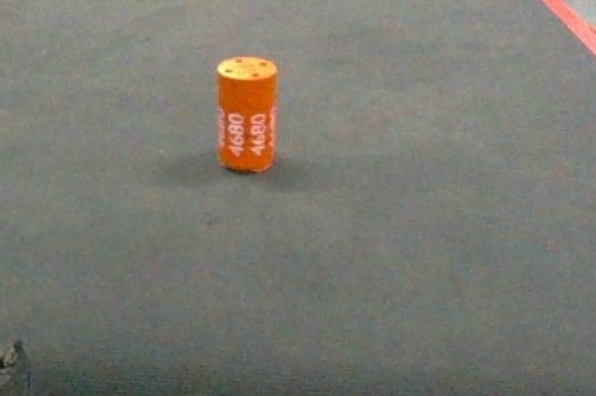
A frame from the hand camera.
1. Estimate the orange cap seen at [246, 113]'s real width, not how big it looks in the image.
[A] 7 cm
[B] 19 cm
[C] 4 cm
[D] 12 cm
C
2. Need the orange cap seen at [246, 113]'s length.
[A] 2 cm
[B] 9 cm
[C] 6 cm
[D] 4 cm
B
3. The orange cap seen at [246, 113] — depth?
[A] 114 cm
[B] 224 cm
[C] 29 cm
[D] 57 cm
D
